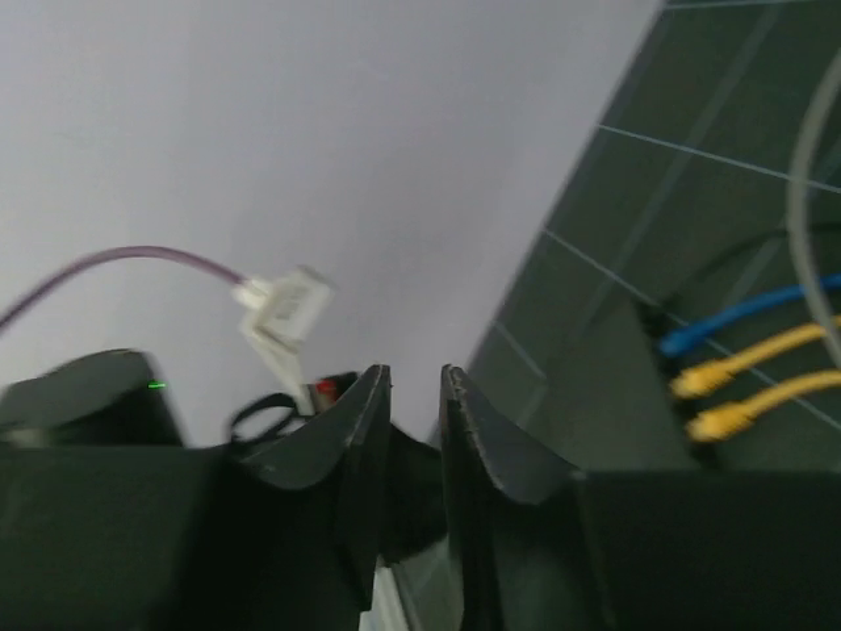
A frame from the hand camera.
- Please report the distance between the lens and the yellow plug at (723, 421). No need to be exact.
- Around 29 cm
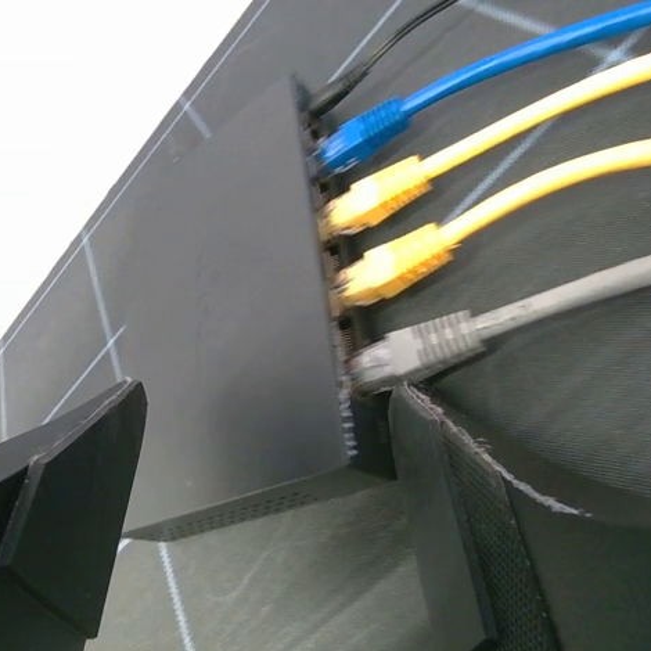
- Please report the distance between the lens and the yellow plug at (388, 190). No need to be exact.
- Around 17 cm
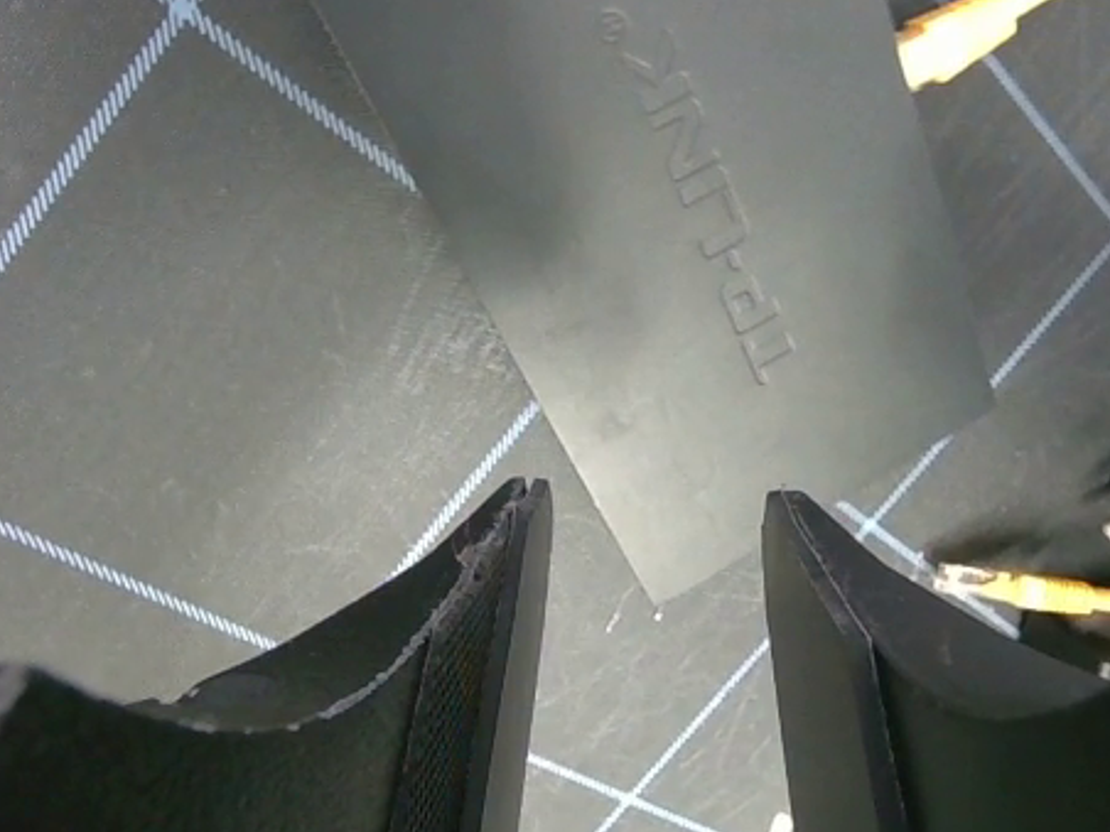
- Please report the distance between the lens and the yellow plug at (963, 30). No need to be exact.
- Around 21 cm
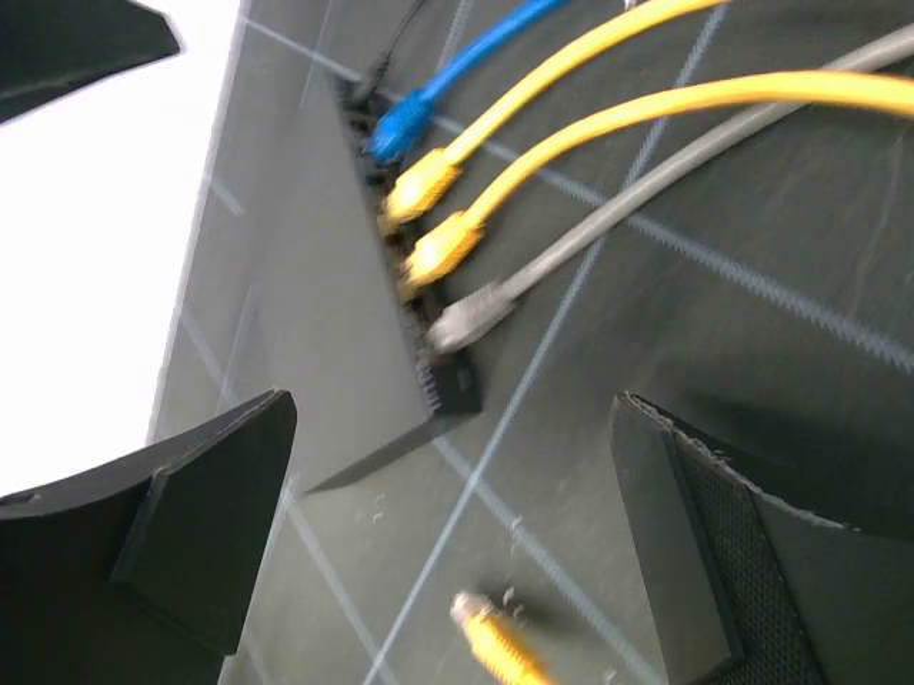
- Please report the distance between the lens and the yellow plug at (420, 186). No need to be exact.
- Around 21 cm
